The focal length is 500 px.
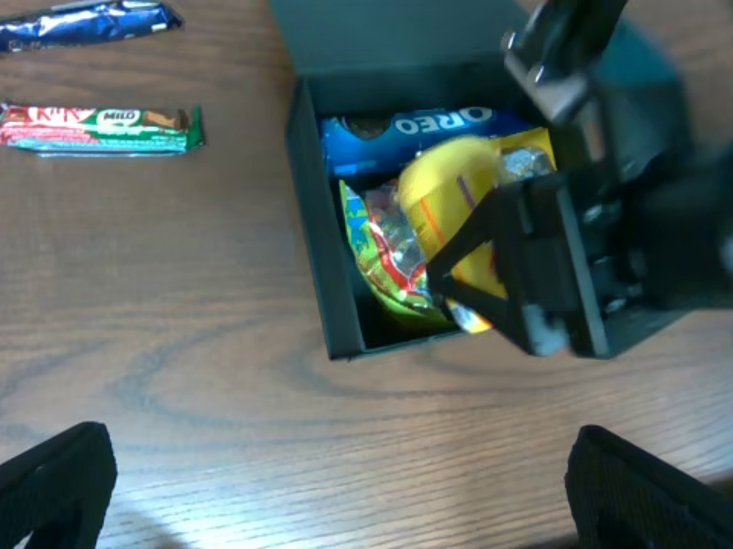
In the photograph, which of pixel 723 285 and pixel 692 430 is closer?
pixel 723 285

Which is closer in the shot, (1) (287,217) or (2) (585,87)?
(2) (585,87)

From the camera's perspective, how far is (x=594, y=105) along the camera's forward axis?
18.1 centimetres

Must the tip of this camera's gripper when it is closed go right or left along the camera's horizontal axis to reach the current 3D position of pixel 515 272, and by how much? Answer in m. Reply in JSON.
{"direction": "right", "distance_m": 0.061}

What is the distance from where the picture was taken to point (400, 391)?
368mm

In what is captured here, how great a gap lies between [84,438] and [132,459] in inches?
10.50

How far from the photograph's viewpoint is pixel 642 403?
1.376 ft

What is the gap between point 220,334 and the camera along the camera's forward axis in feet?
1.12

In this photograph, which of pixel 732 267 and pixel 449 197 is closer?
pixel 732 267

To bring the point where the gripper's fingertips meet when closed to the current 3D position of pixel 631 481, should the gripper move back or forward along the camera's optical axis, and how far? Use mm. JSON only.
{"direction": "back", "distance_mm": 18}

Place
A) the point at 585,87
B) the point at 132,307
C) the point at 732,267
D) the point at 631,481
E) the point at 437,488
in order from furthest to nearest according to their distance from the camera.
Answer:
the point at 437,488, the point at 132,307, the point at 585,87, the point at 732,267, the point at 631,481

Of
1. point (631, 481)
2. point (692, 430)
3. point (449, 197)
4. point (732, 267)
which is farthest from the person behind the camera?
point (692, 430)

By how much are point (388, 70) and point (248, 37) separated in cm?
13.7

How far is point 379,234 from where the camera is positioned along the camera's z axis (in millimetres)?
350

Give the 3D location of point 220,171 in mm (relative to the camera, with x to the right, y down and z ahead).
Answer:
(-109, -77, 364)

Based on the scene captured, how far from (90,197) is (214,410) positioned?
17.3 centimetres

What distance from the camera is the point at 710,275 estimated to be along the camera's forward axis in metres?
0.15

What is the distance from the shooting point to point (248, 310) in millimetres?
350

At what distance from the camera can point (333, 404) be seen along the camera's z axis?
35.4 centimetres

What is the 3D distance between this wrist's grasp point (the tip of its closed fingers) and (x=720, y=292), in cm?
13.2

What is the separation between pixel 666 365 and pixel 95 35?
522mm

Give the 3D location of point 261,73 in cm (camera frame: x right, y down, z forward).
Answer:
(-8.3, -15.9, 38.8)

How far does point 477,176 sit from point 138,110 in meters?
0.24

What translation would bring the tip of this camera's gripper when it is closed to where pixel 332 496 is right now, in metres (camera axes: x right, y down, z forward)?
(-0.018, 0.120, 0.247)

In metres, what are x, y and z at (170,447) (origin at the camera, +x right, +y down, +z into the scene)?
(-0.130, 0.115, 0.320)

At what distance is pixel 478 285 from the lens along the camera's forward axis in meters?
0.24

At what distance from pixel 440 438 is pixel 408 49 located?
0.28 meters
